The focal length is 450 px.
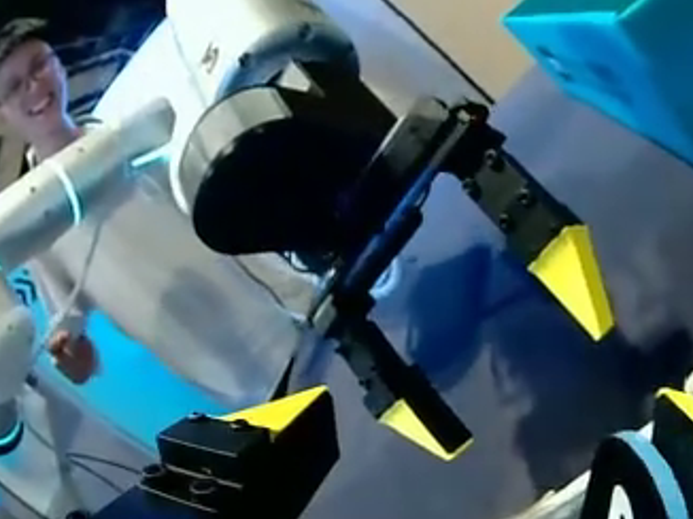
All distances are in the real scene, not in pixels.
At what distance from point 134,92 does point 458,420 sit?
1.92m

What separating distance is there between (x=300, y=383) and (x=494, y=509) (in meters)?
0.49

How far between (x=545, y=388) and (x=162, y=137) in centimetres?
62.5

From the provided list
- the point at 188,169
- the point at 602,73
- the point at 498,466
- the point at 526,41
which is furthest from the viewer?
the point at 526,41

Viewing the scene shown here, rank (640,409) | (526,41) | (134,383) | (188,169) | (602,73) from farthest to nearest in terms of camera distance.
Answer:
(134,383) → (526,41) → (602,73) → (640,409) → (188,169)

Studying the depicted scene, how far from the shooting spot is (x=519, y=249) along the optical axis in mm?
146

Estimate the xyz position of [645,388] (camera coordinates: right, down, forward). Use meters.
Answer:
(0.163, 0.078, 0.205)

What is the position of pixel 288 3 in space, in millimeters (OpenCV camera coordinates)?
(-43, -141, 226)

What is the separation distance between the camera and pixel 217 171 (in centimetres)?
15.1

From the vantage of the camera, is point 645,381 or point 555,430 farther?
point 555,430

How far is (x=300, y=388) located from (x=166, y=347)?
0.988ft

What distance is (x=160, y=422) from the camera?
231.2 centimetres

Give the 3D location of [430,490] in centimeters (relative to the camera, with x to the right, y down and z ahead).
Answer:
(5.3, 18.1, 31.5)

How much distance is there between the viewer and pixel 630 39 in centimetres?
19.8

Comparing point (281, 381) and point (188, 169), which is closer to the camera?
point (188, 169)

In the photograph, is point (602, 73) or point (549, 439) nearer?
point (549, 439)

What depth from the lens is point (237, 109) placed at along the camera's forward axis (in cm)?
15.3

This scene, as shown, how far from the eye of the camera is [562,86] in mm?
502

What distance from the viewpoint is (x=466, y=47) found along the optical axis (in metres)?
1.54

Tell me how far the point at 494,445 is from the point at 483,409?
0.04 metres

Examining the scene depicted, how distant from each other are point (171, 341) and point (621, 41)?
84.0cm

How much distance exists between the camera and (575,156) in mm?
416

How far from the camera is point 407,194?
0.614 ft
